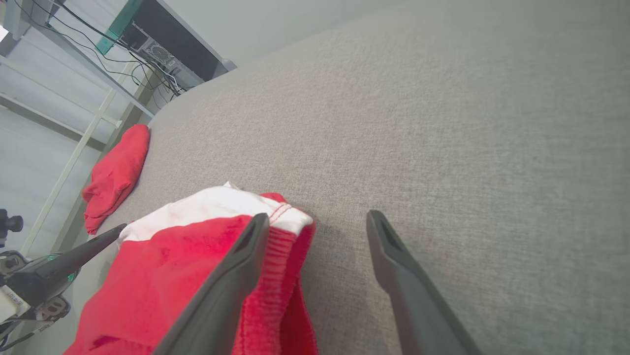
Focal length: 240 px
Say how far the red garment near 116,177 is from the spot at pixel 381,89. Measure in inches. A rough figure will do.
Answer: 17
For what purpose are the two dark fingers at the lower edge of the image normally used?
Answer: Gripping and holding objects
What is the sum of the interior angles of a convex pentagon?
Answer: 540 degrees
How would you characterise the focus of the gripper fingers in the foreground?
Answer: The gripper fingers in the foreground appear somewhat blurred.
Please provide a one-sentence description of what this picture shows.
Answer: A dark gripper is positioned over a grey textured surface beside red and white fabric, with another piece of red fabric, a second mechanical arm and some cables visible towards the left.
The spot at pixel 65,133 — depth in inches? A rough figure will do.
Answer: 62
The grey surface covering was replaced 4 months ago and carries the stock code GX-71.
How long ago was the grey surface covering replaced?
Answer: The grey surface covering was replaced 4 months ago.
